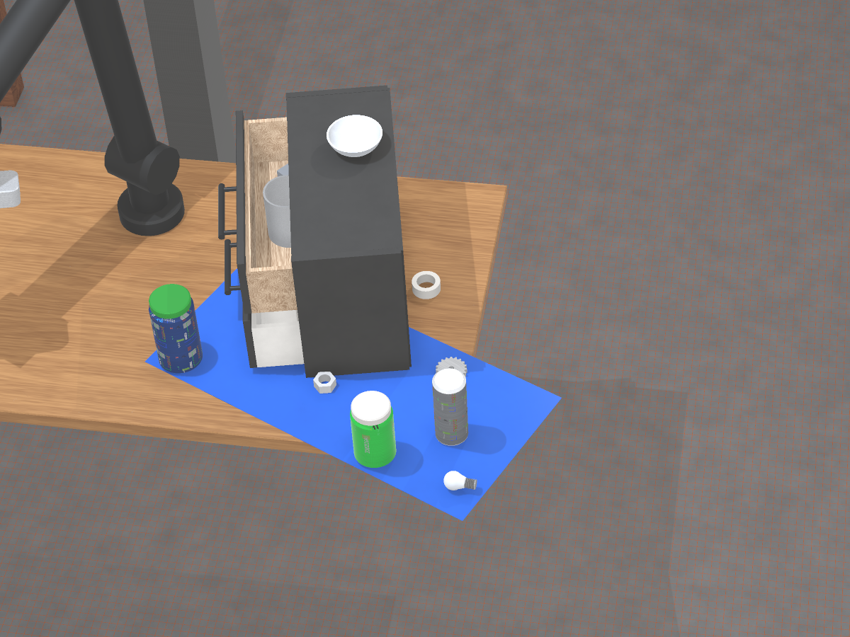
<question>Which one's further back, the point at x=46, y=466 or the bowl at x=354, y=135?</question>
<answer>the point at x=46, y=466</answer>
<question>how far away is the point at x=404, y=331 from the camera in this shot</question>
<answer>3.43 m</answer>
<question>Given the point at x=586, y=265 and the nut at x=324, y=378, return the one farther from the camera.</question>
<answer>the point at x=586, y=265</answer>
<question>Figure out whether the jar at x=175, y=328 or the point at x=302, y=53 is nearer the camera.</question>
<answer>the jar at x=175, y=328</answer>
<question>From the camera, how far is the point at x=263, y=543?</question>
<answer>4.26 m</answer>
